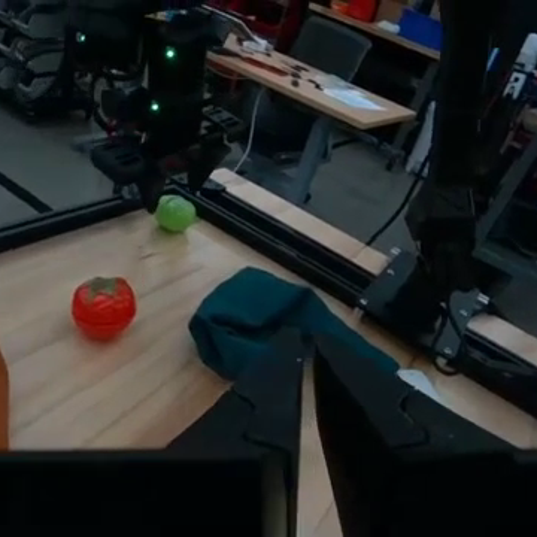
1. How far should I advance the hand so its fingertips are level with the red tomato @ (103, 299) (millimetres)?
281 millimetres
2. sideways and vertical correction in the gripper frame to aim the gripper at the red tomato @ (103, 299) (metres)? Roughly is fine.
Left by 0.15 metres, down by 0.10 metres
